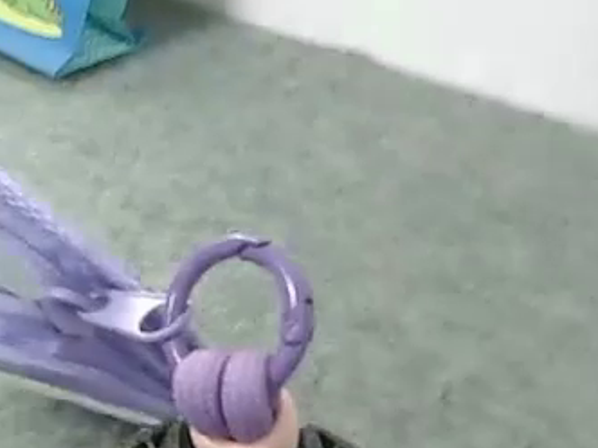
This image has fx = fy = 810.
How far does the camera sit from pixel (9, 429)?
31.3 cm
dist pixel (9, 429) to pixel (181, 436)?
21.5 cm
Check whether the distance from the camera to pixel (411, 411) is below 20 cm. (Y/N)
N
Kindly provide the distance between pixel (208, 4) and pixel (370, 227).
28.1 cm
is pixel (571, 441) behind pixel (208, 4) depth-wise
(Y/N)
N
